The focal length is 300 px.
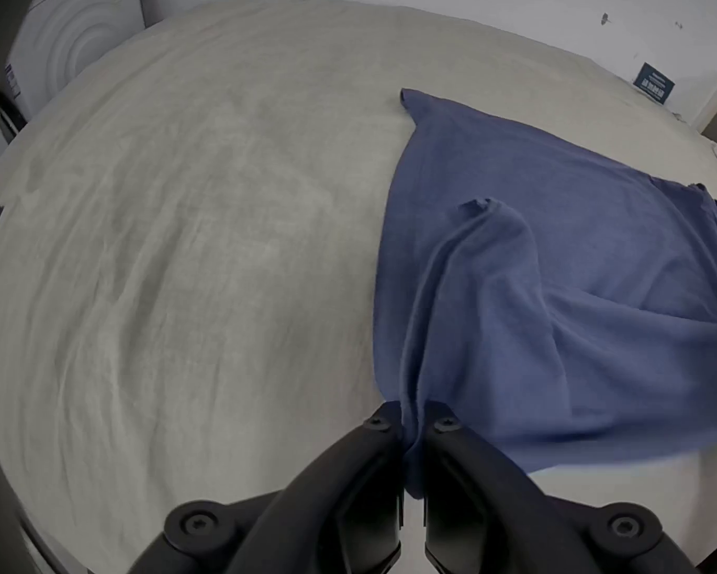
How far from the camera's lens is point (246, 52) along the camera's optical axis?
1.088ft

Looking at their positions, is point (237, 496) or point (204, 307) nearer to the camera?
point (237, 496)

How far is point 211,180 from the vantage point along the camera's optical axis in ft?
0.694

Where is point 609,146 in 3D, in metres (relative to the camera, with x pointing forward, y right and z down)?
(0.275, 0.339, -0.198)

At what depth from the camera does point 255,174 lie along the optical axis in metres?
0.215

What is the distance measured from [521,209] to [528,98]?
25.0 centimetres

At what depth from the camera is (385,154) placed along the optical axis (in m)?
0.226

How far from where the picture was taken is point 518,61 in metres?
0.387

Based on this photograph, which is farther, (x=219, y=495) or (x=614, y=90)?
(x=614, y=90)

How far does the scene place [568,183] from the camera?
218 millimetres

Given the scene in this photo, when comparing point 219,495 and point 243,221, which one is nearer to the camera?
point 219,495

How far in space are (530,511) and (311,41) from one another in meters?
0.532

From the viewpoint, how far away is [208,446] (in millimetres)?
134

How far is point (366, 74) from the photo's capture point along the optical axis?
29.2 centimetres

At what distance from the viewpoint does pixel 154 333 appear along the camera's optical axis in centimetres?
15.9

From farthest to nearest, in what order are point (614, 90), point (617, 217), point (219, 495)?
point (614, 90) > point (617, 217) > point (219, 495)

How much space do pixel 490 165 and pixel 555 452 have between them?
0.737 ft

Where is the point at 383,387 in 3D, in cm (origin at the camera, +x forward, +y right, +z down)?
(14.9, 1.2, 5.3)

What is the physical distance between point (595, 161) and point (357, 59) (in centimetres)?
32.3

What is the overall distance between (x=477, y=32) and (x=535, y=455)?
787 millimetres

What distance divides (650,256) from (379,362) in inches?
10.64

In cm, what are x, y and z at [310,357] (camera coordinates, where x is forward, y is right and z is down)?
(15.8, -2.7, 3.8)

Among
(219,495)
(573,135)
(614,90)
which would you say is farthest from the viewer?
(614,90)
